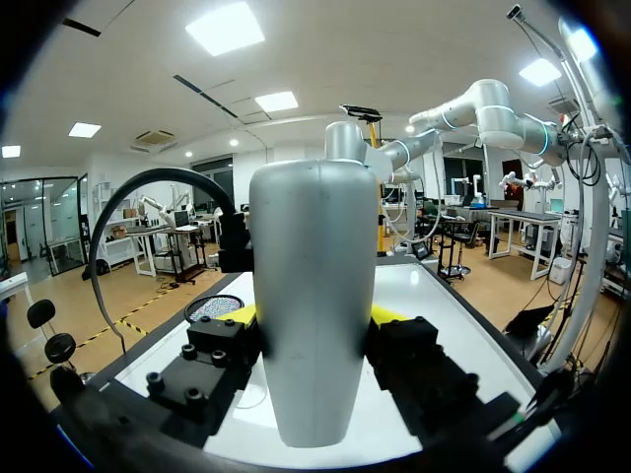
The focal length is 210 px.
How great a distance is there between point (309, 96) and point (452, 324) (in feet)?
11.299

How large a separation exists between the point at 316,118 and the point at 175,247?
3390mm

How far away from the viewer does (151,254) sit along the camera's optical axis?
2576mm

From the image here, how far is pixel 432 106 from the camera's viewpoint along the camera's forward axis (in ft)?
9.596

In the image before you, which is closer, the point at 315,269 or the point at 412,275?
the point at 315,269

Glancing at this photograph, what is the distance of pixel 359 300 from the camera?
0.258 feet

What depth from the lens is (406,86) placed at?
2354 mm

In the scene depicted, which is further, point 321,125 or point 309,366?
point 321,125

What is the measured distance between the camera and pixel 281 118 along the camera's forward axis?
3628mm

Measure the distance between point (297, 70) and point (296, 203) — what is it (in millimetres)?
2832

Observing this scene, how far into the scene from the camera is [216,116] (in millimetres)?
2992

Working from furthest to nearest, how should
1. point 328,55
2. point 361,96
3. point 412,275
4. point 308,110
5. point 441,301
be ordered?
1. point 308,110
2. point 361,96
3. point 328,55
4. point 412,275
5. point 441,301

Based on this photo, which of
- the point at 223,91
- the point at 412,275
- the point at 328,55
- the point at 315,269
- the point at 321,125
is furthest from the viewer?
the point at 321,125

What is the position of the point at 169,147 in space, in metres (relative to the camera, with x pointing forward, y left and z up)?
(3.711, 3.423, 1.945)

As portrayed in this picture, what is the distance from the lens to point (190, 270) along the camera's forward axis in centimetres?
283.5

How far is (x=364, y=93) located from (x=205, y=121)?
282.4 cm

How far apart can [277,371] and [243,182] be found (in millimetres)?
5652

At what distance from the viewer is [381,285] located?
51.3cm

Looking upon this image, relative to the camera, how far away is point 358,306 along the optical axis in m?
0.079

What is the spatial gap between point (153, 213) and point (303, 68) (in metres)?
4.050

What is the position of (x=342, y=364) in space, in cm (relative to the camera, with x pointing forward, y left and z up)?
(7.8, -1.2, -6.0)

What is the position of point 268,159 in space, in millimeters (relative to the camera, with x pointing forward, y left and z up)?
(5172, 1226, 1875)

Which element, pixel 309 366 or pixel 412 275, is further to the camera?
pixel 412 275
